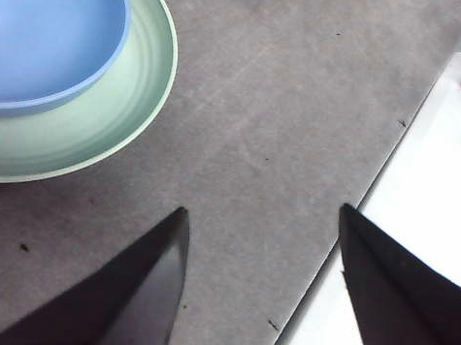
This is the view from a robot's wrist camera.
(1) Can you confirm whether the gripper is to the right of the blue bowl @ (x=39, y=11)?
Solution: yes
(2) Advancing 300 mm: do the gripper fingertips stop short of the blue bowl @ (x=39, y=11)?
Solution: no
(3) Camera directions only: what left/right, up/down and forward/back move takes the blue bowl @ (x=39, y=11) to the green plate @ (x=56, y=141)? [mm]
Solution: right 25 mm; down 83 mm; back 29 mm
